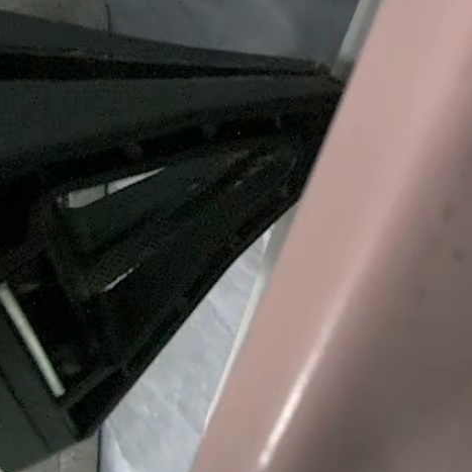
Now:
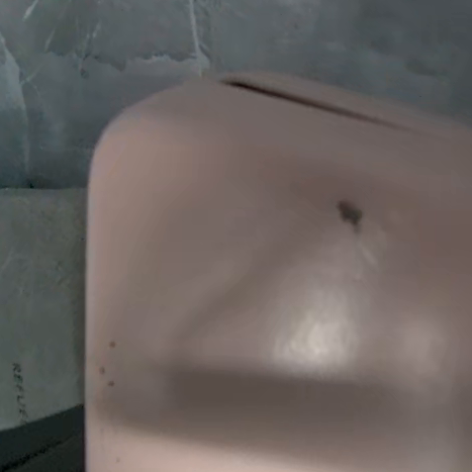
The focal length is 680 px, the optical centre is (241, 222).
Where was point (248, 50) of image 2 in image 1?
out of view
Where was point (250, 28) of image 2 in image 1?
out of view
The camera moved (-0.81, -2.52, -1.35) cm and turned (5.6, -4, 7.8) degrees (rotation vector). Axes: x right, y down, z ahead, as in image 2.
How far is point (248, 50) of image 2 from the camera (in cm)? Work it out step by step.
Match in image 1: out of view, so can't triangulate
Depth ≈ 18.6 cm
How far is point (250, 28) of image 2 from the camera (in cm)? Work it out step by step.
Match in image 1: out of view, so can't triangulate
Depth ≈ 18.5 cm
